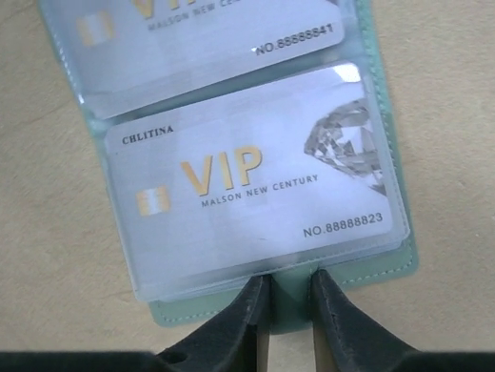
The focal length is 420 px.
How wide should I open the fingers to get around the whitish credit card at pixel [249, 185]?
A: 0.018 meters
B: 0.032 meters
C: 0.109 meters
D: 0.059 meters
=> D
What distance is the whitish credit card at pixel [249, 185] from the camera at?
A: 0.073 meters
B: 0.137 meters
=> B
